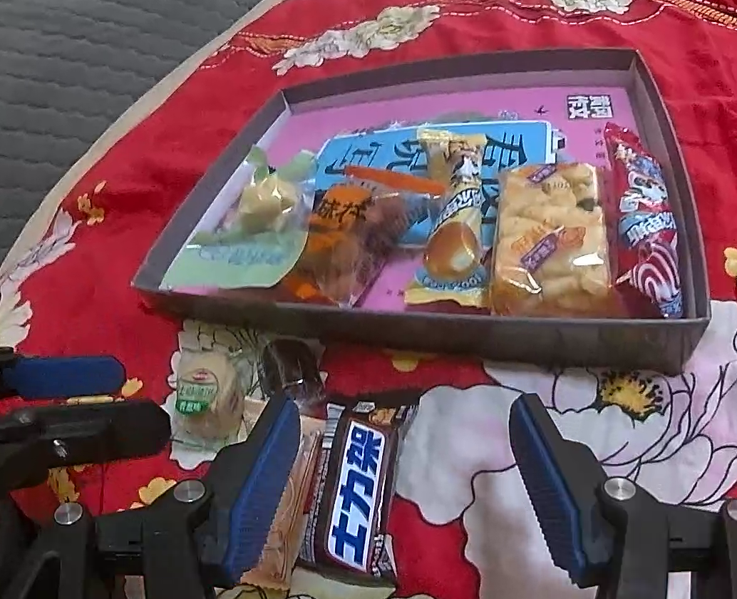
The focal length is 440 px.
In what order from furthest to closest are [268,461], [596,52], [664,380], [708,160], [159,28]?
1. [159,28]
2. [596,52]
3. [708,160]
4. [664,380]
5. [268,461]

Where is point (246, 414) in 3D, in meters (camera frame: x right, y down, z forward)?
(-0.053, 0.050, 0.181)

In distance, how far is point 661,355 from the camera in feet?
0.443

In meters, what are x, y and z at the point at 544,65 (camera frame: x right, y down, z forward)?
(0.124, -0.168, 0.264)

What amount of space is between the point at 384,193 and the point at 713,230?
163 mm

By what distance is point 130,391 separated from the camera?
0.237m

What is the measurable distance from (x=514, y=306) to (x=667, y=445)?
0.079 metres

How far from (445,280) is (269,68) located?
0.431m

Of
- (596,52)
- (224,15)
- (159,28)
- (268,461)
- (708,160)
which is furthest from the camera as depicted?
(224,15)

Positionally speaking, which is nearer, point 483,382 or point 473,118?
point 483,382

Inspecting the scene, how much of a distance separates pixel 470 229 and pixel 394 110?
0.179 meters

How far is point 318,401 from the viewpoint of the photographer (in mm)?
189

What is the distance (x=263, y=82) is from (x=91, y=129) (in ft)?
1.289

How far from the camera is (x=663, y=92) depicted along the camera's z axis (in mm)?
227

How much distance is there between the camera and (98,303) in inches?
11.56

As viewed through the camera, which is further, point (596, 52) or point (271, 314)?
point (596, 52)

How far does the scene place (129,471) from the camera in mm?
195

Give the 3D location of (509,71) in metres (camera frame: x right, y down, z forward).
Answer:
(0.101, -0.168, 0.278)

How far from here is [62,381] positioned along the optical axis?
6.26 inches

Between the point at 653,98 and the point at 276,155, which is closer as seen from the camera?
the point at 653,98

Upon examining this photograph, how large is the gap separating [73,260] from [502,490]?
1.385 ft

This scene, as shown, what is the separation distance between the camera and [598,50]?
23.7cm

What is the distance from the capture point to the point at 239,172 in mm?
327
